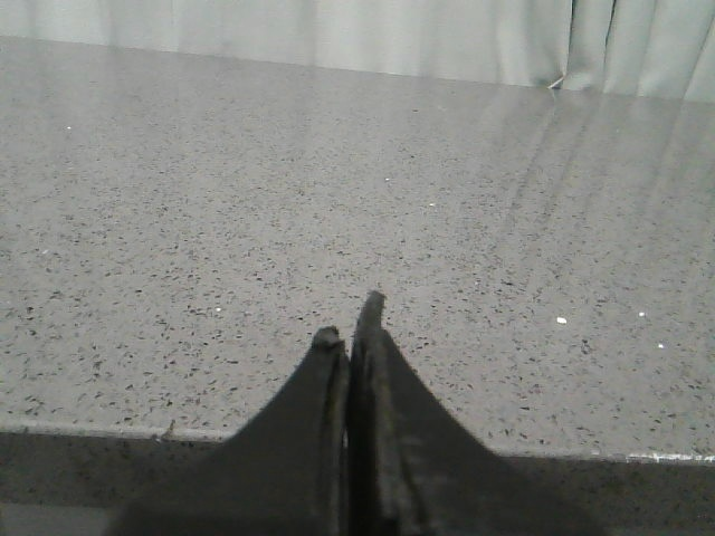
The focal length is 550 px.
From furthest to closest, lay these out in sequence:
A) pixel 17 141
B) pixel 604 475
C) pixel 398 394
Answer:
pixel 17 141 > pixel 604 475 > pixel 398 394

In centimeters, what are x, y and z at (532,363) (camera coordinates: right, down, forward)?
(7.4, 5.1, 23.3)

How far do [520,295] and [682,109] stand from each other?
23.31 inches

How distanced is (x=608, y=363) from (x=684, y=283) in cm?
10.5

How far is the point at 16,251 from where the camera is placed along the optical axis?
0.27 m

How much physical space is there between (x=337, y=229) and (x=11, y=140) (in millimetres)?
262

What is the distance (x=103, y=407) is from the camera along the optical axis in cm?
19.1

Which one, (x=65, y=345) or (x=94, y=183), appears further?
(x=94, y=183)

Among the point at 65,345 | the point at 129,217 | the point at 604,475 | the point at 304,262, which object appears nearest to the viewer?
the point at 604,475

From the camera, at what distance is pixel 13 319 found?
226 mm

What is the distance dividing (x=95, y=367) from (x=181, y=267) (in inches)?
2.96

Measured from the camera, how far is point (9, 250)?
0.27m

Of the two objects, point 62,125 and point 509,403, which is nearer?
point 509,403

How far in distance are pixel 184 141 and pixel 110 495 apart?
0.30 meters

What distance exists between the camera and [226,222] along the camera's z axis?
321 millimetres

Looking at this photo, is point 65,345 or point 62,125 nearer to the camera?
point 65,345

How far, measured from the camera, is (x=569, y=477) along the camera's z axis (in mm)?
194

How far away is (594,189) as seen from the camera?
1.402 feet

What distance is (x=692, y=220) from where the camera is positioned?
1.273 feet

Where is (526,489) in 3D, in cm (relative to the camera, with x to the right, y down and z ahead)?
(2.0, 2.9, 6.6)

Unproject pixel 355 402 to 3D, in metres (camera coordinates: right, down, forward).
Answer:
(-0.001, 0.030, 0.105)

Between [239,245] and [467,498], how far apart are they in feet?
0.82

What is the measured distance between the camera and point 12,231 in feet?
0.95
